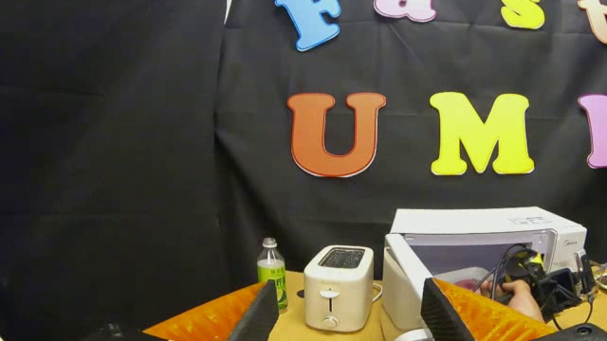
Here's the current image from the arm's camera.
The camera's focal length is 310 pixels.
Between the spot at (x=405, y=106) and the green-labelled bottle located at (x=272, y=274), the more distant from the lens is the spot at (x=405, y=106).
Between the microwave located at (x=505, y=237) and the spot at (x=272, y=275), the more distant from the lens is the spot at (x=272, y=275).
Between the spot at (x=148, y=123) and the toaster located at (x=339, y=288), the more distant from the lens is the spot at (x=148, y=123).
Between the spot at (x=565, y=132) and the spot at (x=226, y=270), the more distant from the lens is the spot at (x=226, y=270).
The estimated depth of the spot at (x=377, y=134) from the camera is 93.2 cm.
